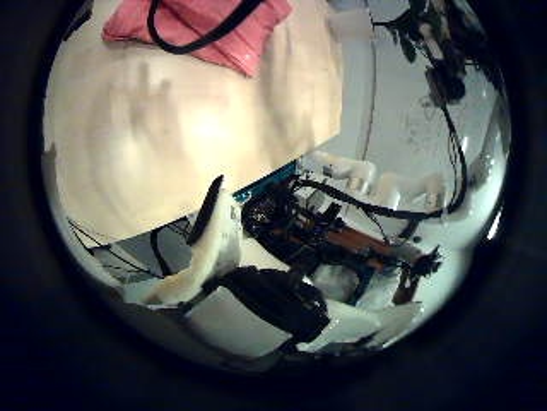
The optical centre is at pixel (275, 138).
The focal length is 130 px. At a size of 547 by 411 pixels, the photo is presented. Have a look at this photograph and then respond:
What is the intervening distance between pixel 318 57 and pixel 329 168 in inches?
17.65

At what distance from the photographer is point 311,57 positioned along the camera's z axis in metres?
0.421

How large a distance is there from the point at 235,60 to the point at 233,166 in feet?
0.747

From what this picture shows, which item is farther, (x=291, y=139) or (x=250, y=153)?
(x=291, y=139)

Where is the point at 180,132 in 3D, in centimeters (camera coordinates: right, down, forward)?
(-16.9, -1.1, 19.8)

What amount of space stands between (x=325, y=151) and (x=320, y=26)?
3.943 ft

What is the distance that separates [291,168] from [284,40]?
0.479 metres

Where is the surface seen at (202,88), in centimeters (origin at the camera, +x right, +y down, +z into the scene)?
(-13.4, -9.3, 20.9)

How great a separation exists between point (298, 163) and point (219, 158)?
381 mm

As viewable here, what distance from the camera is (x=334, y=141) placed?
128.2 centimetres

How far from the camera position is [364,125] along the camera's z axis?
103.5cm

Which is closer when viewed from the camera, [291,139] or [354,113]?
[291,139]

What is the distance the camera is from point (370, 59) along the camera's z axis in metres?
0.821

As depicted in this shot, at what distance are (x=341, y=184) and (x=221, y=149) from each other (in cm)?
147.7

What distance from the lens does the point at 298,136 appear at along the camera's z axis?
1.500 feet

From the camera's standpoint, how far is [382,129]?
0.934 metres

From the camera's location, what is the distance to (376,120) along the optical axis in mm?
946

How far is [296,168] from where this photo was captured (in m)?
0.579

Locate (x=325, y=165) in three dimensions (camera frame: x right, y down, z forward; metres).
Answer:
(0.201, 0.106, 0.495)

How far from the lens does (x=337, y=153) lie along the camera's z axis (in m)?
1.294

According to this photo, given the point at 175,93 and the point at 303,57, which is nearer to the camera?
the point at 175,93

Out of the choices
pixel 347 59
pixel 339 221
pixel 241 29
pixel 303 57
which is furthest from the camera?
pixel 347 59

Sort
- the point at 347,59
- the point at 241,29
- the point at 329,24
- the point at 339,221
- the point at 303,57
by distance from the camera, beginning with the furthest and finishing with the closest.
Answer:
the point at 347,59
the point at 329,24
the point at 303,57
the point at 339,221
the point at 241,29
